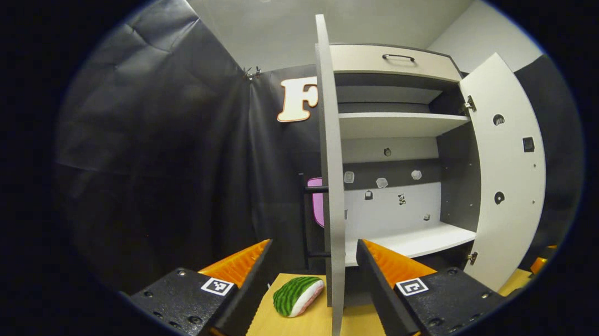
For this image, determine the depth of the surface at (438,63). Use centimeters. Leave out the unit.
35.2

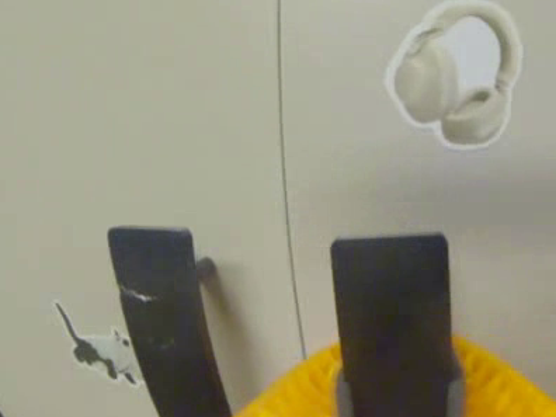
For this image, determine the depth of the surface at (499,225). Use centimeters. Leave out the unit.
13.5

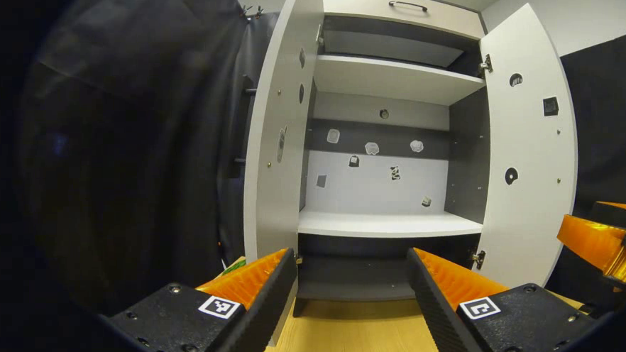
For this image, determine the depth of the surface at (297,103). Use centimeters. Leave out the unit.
37.2

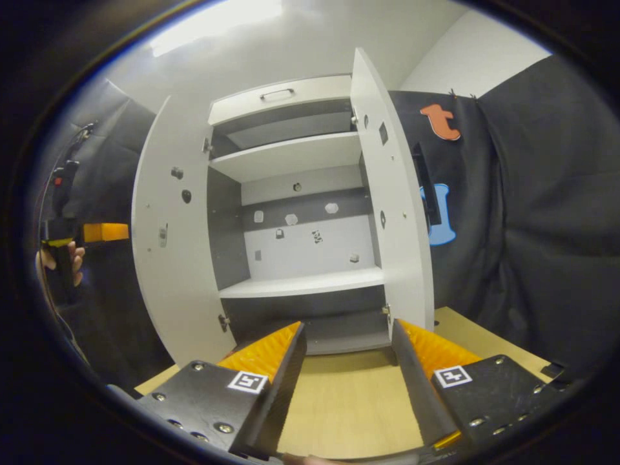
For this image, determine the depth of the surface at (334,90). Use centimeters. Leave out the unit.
45.2

